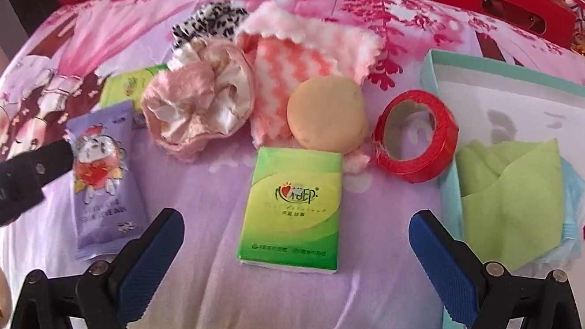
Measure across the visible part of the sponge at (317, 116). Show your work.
Actual span ≈ 4.5 cm
Opposite edges: (287, 119), (366, 112)
Span in the image = √((366 - 287)² + (119 - 112)²) = 79 px
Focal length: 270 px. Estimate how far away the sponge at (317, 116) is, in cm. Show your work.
Depth = focal length × actual span / span in the image = 270 × 4.5 / 79 = 15.4 cm
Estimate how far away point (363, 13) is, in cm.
25.0
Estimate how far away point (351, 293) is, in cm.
11.6
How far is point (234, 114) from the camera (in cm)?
14.8
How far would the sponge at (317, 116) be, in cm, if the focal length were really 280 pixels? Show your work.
Depth = focal length × actual span / span in the image = 280 × 4.5 / 79 = 15.9 cm
